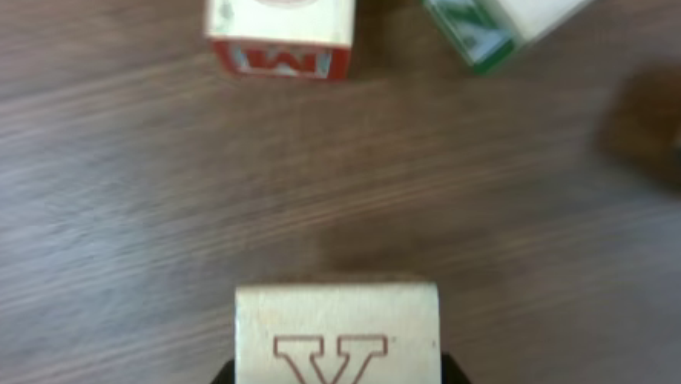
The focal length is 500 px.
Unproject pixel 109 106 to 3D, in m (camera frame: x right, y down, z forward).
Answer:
(-0.060, -0.022, 0.130)

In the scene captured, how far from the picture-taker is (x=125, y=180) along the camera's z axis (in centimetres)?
13.0

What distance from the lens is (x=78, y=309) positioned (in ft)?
0.422

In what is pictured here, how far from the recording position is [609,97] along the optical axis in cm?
13.8

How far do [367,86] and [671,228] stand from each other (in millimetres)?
94

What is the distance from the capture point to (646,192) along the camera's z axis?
13.8cm

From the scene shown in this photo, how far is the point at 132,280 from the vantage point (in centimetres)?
13.0

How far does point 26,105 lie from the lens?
0.129 meters

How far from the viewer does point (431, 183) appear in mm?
135

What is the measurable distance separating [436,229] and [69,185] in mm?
97

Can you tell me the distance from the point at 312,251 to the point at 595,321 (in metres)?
0.082

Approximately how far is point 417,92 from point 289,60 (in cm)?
3.7

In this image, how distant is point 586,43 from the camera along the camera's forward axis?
0.451 ft

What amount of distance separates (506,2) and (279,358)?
0.277ft

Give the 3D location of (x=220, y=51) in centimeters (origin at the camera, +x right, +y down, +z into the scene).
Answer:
(-2.7, -3.1, 11.2)

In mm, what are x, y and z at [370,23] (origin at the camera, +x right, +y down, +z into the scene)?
(8, -45, 134)

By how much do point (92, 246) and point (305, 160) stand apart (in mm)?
60

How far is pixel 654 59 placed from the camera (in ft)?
0.455
